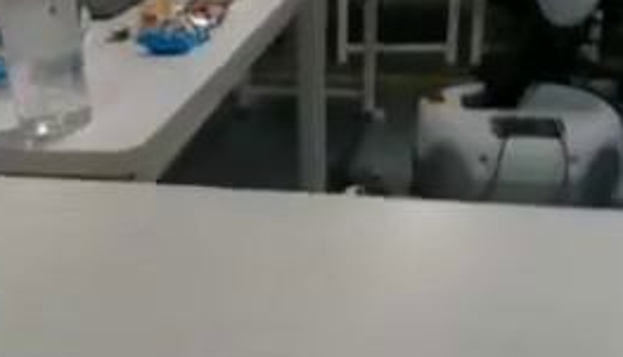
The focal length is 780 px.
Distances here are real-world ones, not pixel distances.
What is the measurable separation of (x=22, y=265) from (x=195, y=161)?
2257mm

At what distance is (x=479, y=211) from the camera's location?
513mm

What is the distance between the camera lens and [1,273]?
452mm

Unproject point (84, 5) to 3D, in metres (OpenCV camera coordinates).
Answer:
(-0.337, -0.252, 1.152)

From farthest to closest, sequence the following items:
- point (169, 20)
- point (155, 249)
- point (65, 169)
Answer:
point (169, 20)
point (65, 169)
point (155, 249)

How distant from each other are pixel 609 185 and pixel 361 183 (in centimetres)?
71.5

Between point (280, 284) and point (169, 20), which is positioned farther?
point (169, 20)

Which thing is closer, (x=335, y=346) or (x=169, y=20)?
(x=335, y=346)

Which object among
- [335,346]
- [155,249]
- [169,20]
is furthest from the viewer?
[169,20]

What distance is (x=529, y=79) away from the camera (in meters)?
2.419

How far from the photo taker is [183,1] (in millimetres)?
1126

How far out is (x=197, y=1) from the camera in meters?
1.132

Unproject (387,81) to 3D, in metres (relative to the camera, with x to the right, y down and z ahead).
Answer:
(0.320, -0.414, 3.523)

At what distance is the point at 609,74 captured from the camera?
3534mm

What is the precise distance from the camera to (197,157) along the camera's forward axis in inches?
108.26

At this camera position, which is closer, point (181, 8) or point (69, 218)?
point (69, 218)

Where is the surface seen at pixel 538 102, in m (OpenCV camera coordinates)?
(0.658, -0.214, 2.388)

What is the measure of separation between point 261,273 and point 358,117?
268.3 centimetres

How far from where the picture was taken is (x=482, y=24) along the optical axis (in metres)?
3.798

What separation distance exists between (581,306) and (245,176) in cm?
218.3

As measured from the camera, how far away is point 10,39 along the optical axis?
64.3cm

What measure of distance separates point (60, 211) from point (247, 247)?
0.146 meters

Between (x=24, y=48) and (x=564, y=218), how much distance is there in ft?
1.451
